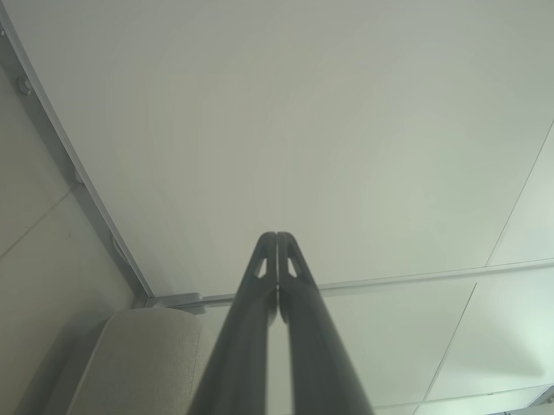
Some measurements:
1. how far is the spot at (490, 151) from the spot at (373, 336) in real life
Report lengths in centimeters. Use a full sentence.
The Euclidean distance from the spot at (373, 336) to the spot at (490, 151) measures 80.3 cm.
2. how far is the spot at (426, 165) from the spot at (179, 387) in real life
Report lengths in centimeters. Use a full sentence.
The Euclidean distance from the spot at (179, 387) to the spot at (426, 165) measures 69.6 cm.
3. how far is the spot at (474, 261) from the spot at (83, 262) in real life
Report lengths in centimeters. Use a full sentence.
The Euclidean distance from the spot at (83, 262) to the spot at (474, 261) measures 111.9 cm.
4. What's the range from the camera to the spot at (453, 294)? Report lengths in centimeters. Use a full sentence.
The estimated depth of the spot at (453, 294) from the camera is 96.1 cm.
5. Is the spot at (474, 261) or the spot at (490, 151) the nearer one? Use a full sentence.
Of the two, the spot at (474, 261) and the spot at (490, 151), the one nearest the camera is the spot at (490, 151).
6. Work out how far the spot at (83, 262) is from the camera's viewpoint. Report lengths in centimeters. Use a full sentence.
From where the picture was taken, the spot at (83, 262) is about 71.7 cm away.
